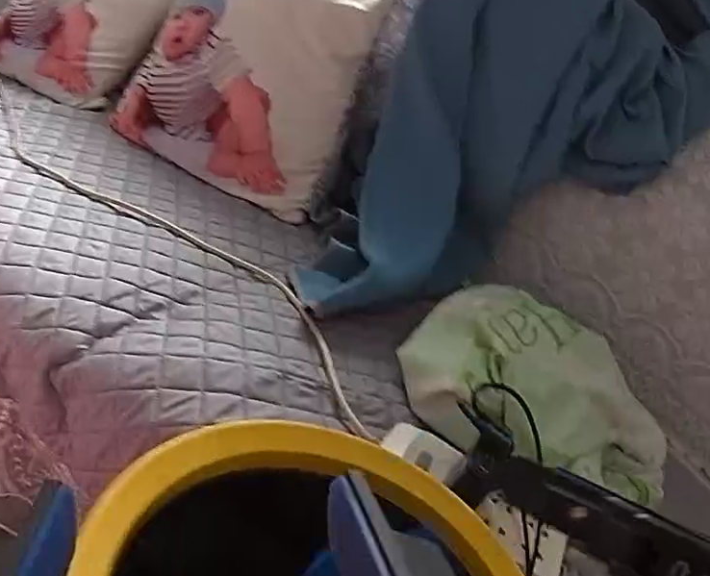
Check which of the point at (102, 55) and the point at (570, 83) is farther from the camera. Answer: It would be the point at (102, 55).
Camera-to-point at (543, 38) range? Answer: The point at (543, 38) sits about 78.5 centimeters away.
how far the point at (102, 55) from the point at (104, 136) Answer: Estimated: 19.3 centimeters.
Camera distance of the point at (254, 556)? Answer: 33.6 centimeters, roughly.
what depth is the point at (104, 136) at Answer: Approximately 84.9 centimeters.
